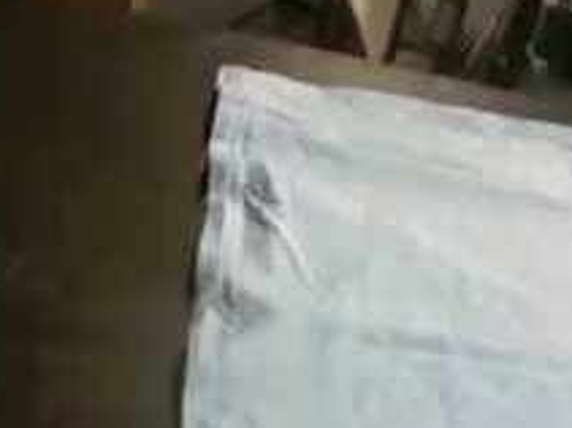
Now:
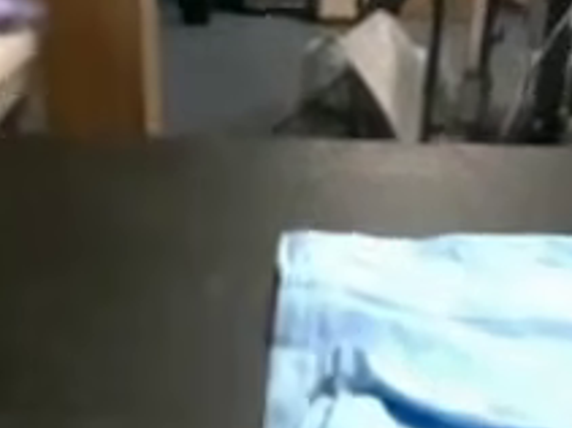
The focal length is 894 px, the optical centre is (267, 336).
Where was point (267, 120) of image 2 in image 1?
[240, 5]
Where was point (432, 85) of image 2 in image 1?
out of view
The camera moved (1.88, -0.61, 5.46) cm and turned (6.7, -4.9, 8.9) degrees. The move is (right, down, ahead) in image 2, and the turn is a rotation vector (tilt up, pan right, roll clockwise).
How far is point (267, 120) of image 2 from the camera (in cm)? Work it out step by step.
Same point in image 1: (240, 5)
Lens distortion: small
Corrected for the turn = (240, 5) rotated by (-6.7, 4.9, -8.9) degrees = (275, 121)
Shift in x = 275 − 267 = 8 px, too small to triangulate
Estimated depth ≈ 367.8 cm
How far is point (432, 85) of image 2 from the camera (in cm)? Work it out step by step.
Same point in image 1: out of view, so can't triangulate
Estimated depth ≈ 323.2 cm
